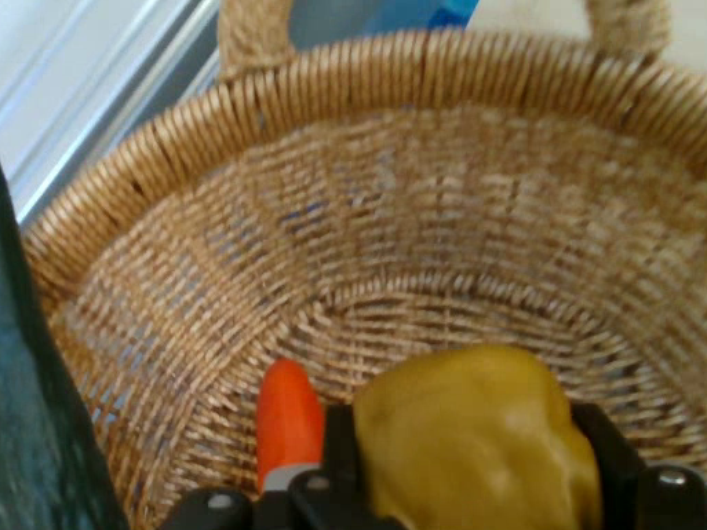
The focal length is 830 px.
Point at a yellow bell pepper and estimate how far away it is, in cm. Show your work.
Pixel: (478, 459)
Endpoints: (365, 485), (592, 451)
Span in the image = sqrt((592 - 365)^2 + (485 - 451)^2) = 230 px
True span: about 4.1 cm
Depth = focal length * true span / span in the image = 830 * 4.1 / 230 = 14.8 cm
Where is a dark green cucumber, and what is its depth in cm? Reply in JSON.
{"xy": [11, 430], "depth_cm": 19.2}
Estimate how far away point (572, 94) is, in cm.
20.9
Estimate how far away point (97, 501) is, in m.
0.20
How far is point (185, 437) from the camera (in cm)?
27.3
